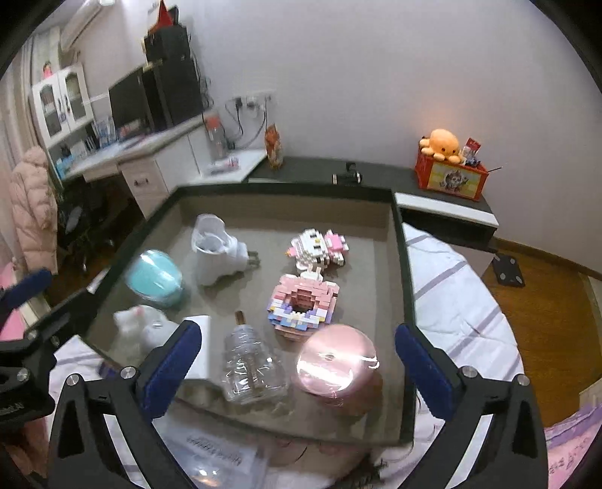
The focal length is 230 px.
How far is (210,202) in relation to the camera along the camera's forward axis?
11.36 inches

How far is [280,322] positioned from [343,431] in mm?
96

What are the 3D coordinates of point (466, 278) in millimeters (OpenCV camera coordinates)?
(185, 23, 203)

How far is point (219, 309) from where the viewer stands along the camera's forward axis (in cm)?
20.8

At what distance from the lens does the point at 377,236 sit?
9.95 inches

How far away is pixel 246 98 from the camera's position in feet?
3.29

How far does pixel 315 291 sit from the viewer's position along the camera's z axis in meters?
0.18

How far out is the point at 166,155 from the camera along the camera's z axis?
85.8 centimetres

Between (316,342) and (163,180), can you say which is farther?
(163,180)

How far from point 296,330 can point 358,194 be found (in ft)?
0.53

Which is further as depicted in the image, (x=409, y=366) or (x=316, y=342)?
(x=316, y=342)

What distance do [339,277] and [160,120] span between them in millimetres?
1178

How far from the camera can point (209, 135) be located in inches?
42.48

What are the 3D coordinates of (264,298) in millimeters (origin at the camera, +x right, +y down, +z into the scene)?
(-30, 38, 212)

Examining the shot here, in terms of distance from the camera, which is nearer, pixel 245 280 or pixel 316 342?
pixel 316 342

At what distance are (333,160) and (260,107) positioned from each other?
485mm

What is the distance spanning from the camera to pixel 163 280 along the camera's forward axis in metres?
0.20
